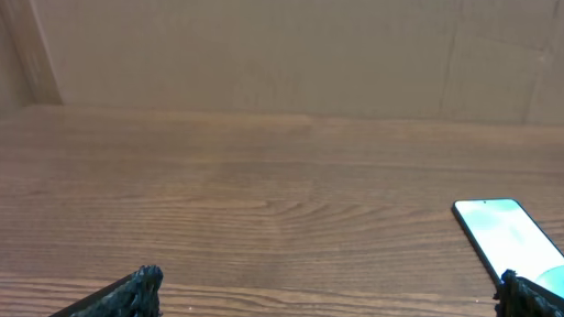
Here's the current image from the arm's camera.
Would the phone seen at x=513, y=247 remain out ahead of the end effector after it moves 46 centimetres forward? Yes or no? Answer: No.
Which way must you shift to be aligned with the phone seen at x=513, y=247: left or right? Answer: It's right for the phone seen at x=513, y=247.
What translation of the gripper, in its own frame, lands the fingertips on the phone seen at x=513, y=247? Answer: Move 17.2 centimetres to the right, 14.8 centimetres down and 19.9 centimetres forward.
